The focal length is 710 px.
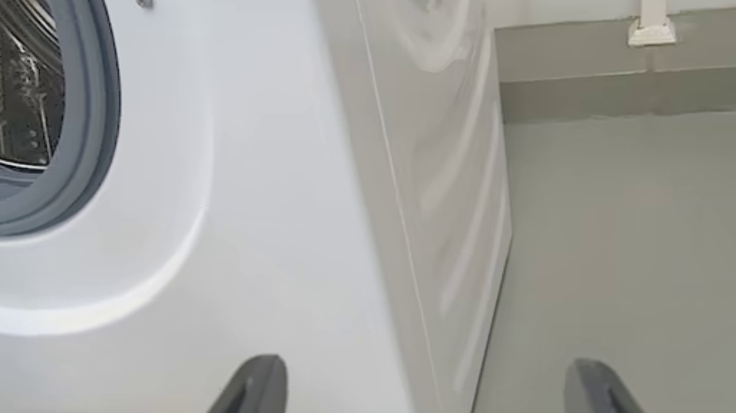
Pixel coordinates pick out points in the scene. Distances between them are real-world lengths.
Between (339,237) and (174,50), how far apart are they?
0.426ft

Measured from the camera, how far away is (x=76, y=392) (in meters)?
0.560

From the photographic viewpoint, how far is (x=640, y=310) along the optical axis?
2.334ft

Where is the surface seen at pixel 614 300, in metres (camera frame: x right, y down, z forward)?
(0.260, 0.099, 0.732)

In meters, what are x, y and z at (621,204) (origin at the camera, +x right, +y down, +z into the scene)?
(0.318, -0.002, 0.877)

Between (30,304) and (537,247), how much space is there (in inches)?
21.45

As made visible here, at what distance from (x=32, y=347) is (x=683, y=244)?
662mm

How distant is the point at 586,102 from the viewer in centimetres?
106.8

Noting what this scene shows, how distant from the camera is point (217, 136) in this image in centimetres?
38.4

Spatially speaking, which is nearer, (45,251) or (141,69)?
(141,69)

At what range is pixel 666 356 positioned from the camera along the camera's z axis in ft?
2.138

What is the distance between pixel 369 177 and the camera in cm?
38.7

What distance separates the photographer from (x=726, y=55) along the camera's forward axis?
1011 millimetres

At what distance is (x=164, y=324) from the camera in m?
0.484

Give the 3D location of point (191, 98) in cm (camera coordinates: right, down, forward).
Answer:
(-9.4, -5.7, 39.3)

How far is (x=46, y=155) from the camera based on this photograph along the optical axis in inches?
21.31

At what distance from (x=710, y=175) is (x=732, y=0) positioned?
0.381 metres

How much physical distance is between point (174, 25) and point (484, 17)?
374 mm

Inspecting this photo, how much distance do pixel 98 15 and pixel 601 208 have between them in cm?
66.7
